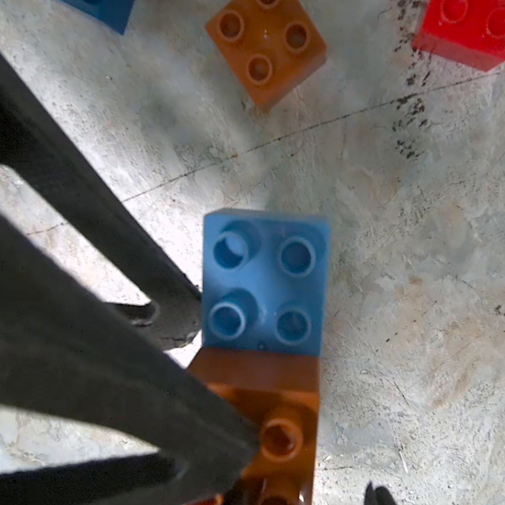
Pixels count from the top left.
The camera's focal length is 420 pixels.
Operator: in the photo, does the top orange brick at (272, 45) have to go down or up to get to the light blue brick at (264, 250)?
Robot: down
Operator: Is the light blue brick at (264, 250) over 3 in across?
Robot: nope
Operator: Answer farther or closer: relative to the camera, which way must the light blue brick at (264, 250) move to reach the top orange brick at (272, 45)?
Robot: farther
